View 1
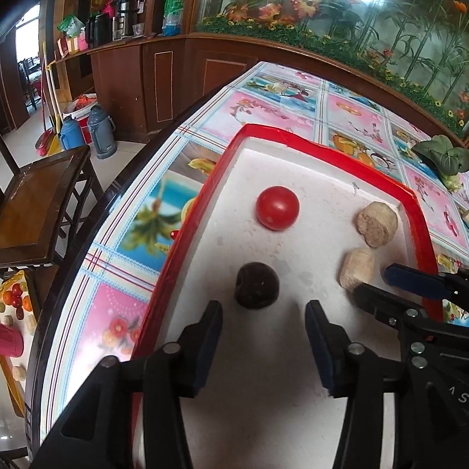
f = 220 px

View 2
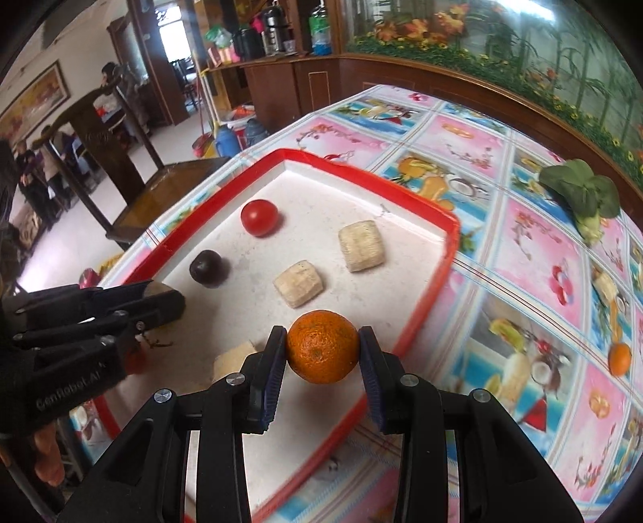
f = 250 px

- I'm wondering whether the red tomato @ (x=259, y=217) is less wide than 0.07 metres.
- Yes
